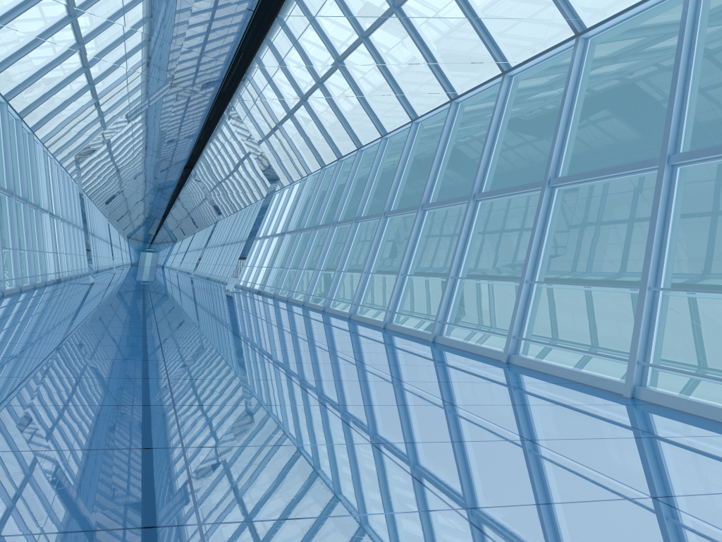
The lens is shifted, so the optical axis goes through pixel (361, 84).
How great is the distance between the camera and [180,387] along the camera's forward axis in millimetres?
4446

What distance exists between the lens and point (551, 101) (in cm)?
4608

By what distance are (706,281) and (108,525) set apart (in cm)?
5370

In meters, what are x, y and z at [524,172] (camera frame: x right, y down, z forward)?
(11.46, 6.13, 41.74)

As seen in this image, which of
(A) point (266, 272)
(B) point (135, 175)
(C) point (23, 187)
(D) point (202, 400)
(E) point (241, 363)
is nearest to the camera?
(D) point (202, 400)

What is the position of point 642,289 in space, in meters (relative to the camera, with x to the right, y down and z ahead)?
(2.67, 1.94, 5.67)

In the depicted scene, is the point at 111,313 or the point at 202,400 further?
the point at 111,313

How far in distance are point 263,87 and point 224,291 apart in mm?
14935

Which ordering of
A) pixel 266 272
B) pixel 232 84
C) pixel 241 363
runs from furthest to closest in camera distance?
pixel 266 272
pixel 232 84
pixel 241 363

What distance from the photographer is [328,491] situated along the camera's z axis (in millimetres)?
2523

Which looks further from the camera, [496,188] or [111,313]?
[496,188]

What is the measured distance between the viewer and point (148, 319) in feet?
31.0

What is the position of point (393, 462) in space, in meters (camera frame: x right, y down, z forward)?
(0.16, 1.88, 2.98)

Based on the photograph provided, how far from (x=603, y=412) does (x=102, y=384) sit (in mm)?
3752

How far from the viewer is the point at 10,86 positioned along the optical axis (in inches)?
523

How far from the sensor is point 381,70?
944cm

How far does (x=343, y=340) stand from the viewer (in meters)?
8.30

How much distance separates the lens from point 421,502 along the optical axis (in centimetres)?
247

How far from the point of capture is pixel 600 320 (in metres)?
41.5

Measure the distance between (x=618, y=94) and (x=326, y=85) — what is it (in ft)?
146

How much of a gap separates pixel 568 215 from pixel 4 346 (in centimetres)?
4168

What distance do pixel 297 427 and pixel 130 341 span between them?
3.97 metres

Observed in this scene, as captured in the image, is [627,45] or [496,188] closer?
[496,188]
